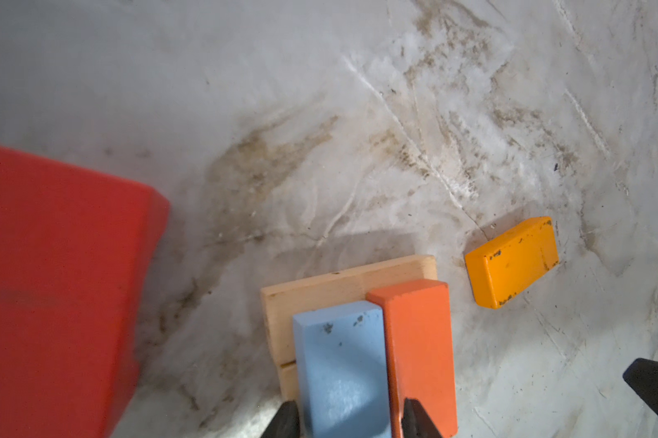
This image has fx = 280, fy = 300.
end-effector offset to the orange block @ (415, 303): 2.3 cm to the right, 2.7 cm up, 2.5 cm forward
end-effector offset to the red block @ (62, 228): 6.3 cm to the left, 6.6 cm up, 0.3 cm back
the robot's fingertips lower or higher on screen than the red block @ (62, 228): lower
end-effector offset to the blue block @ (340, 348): 0.4 cm to the left, 2.2 cm up, 0.9 cm forward
